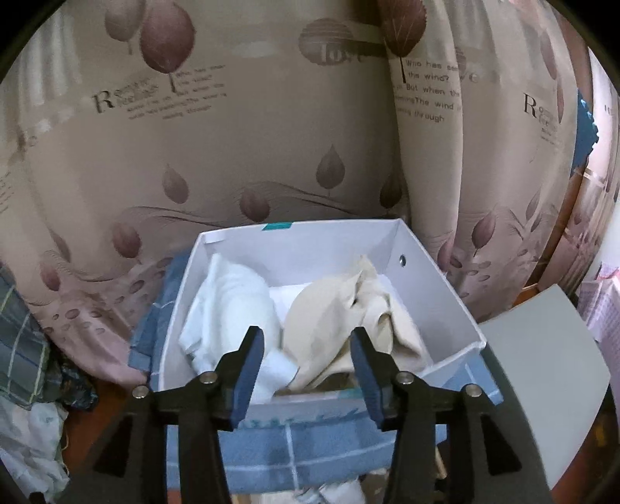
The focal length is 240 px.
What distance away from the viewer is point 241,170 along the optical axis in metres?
0.390

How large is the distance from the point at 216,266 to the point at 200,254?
0.040m

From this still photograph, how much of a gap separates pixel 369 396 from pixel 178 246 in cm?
50.5

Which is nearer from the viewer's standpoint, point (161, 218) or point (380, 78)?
point (380, 78)

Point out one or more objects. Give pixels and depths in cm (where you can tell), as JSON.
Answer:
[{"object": "beige garment", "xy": [333, 322]}, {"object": "curtain", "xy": [271, 136], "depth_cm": 35.1}, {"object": "white cloth", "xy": [233, 306], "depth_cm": 24.7}, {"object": "white box", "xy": [438, 295], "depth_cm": 26.7}]

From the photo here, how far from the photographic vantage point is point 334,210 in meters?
0.492

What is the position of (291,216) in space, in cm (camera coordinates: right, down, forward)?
(-3.0, -10.3, 48.9)

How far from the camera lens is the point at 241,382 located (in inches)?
3.12

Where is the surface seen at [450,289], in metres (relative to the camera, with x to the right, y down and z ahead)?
(0.170, 0.027, 0.242)

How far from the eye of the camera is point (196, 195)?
41.0 centimetres

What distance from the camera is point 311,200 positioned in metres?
0.466

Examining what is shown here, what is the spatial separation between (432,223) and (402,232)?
0.173ft

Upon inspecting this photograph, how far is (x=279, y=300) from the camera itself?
354 millimetres

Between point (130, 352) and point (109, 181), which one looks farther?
point (130, 352)

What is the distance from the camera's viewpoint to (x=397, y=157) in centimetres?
41.4

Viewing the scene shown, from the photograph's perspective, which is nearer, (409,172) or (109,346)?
(409,172)

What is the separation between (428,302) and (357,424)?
0.595 ft

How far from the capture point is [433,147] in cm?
24.9
